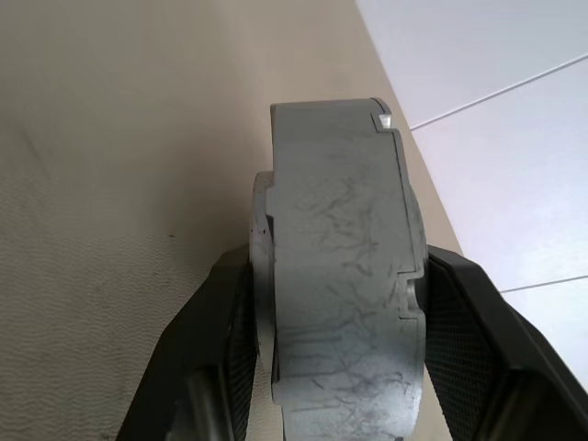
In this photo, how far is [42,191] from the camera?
0.086 meters

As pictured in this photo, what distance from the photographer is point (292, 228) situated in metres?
0.075

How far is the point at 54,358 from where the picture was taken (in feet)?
0.250

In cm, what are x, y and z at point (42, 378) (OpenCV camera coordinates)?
(-5.2, 3.2, 7.4)

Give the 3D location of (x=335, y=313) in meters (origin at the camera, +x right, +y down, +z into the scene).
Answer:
(0.009, 0.018, 0.072)

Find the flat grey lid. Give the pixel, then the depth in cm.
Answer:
(262,265), 7.9 cm

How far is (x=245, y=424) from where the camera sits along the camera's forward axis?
0.261 ft

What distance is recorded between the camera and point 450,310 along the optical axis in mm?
71

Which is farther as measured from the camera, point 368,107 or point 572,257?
point 572,257

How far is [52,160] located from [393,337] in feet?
0.301

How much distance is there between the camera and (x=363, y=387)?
75mm

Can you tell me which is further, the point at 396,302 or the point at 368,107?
the point at 368,107

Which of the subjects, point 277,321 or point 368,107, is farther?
point 368,107

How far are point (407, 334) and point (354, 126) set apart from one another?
52mm

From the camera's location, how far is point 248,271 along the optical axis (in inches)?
3.21

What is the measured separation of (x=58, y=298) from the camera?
81 mm
